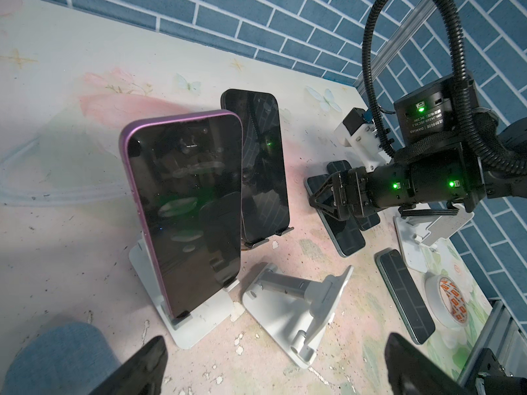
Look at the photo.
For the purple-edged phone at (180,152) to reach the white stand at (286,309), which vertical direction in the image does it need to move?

Down.

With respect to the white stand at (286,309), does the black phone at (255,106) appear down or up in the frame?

Up.

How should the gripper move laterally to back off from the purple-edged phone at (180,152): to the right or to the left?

Right.

